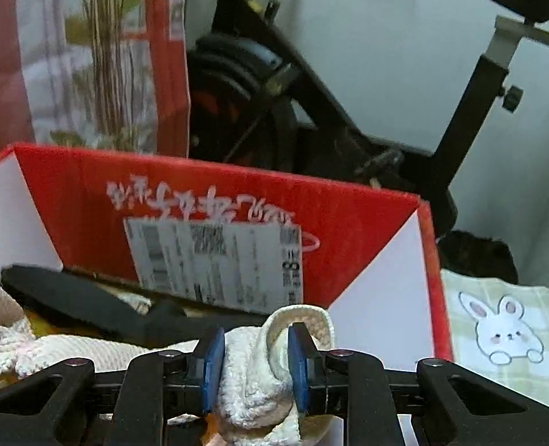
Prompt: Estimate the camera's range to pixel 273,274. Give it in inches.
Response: 11.5in

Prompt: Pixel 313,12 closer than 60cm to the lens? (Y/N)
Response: N

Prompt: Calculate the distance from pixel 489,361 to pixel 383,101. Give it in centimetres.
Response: 91.9cm

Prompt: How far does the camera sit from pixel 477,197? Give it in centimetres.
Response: 109.0cm

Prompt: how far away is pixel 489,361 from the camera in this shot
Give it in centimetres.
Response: 29.9cm

